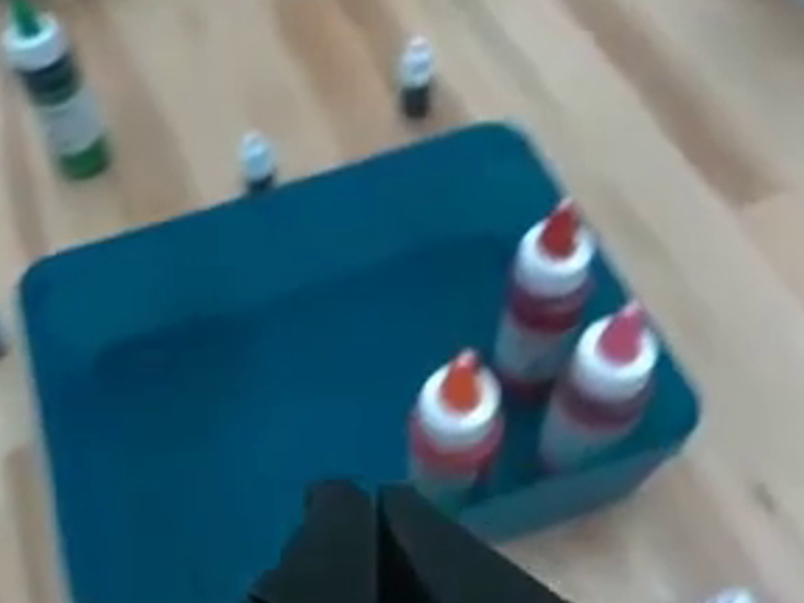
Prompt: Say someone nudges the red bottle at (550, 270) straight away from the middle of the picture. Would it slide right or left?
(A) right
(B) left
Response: (A)

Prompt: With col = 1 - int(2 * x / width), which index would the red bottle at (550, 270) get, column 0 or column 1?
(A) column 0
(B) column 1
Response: (A)

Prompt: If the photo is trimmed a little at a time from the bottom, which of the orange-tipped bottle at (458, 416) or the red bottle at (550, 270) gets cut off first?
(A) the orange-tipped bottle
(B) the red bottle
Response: (A)

